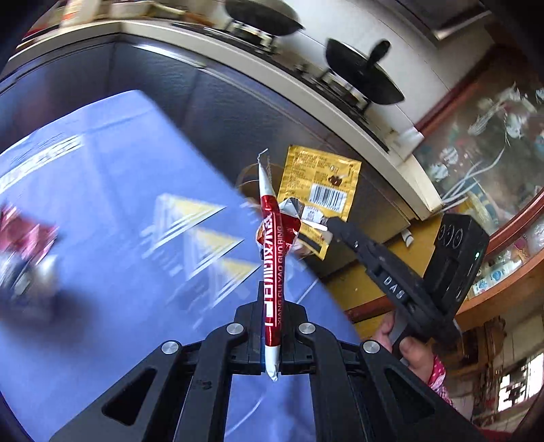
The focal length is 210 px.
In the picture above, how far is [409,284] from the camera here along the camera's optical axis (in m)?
0.14

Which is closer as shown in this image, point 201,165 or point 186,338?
point 186,338

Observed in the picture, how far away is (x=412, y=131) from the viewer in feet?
2.12

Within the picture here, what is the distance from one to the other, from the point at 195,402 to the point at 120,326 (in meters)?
0.15

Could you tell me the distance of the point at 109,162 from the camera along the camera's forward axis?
0.632ft

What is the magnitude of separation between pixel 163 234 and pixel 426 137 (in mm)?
1032

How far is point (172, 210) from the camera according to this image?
214 millimetres

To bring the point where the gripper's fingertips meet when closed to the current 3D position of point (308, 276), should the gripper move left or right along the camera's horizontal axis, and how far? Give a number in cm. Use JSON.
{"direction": "right", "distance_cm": 5.0}

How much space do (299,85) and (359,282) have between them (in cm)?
63.5

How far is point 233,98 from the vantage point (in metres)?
0.44

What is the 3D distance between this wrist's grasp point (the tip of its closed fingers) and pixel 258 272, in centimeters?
10.6

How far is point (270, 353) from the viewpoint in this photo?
2.76 inches

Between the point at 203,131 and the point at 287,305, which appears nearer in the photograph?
the point at 287,305

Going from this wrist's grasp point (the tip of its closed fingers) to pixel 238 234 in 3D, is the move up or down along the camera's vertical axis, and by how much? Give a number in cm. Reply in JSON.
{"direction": "up", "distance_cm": 3.4}

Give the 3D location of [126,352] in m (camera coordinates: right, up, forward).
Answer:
(-0.122, -0.101, 0.126)

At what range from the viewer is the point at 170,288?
177 millimetres

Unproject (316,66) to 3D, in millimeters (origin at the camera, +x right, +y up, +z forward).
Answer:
(205, 735, 678)

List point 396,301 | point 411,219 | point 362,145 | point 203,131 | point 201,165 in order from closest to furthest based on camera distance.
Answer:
point 396,301
point 201,165
point 362,145
point 203,131
point 411,219

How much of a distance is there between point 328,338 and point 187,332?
0.14 meters

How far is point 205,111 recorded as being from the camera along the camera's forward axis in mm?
474

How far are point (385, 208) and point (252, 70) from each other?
0.50m

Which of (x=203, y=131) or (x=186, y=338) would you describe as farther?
(x=203, y=131)

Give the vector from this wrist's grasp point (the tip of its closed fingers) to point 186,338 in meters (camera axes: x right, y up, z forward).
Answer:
(-0.075, -0.060, 0.032)

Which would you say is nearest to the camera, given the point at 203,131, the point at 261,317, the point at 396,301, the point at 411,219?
the point at 261,317

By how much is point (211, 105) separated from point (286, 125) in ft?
0.68

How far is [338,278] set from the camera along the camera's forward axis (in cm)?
79.3

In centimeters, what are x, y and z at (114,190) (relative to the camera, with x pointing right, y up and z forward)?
(-17.5, 4.8, 18.4)
